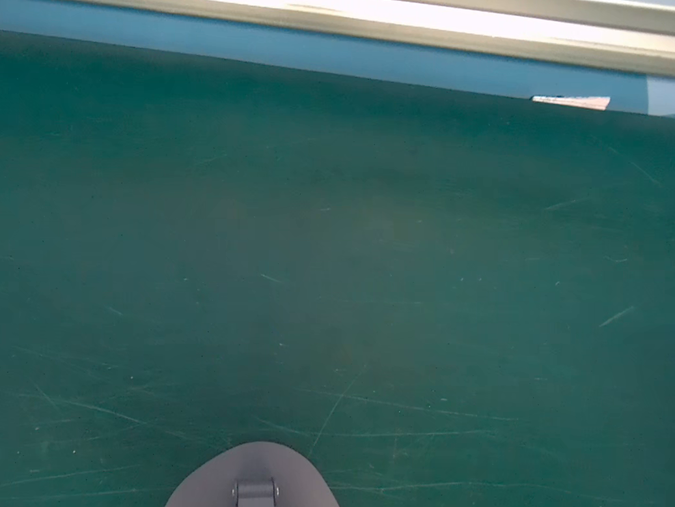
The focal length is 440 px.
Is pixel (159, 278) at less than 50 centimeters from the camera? yes
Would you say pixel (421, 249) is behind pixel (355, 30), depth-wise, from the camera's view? yes
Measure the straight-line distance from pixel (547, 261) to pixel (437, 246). around 6.2 centimeters
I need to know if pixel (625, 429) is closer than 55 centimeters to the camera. yes
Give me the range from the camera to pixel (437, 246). around 25.9 centimeters
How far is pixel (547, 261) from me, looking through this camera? around 26.9 centimeters
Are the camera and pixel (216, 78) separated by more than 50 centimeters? no
